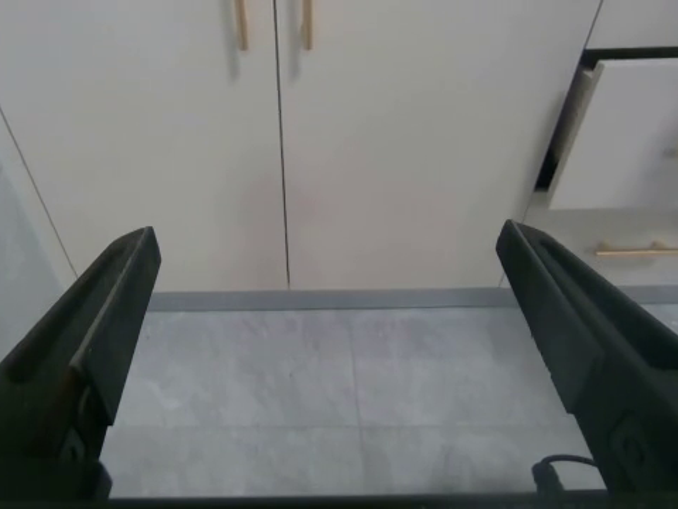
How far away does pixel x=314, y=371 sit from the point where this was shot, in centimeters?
It's about 91.4 centimeters away.

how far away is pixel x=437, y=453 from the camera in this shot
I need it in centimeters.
Looks like 80.6 centimeters.

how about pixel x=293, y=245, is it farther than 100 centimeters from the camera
No

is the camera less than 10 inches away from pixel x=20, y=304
No

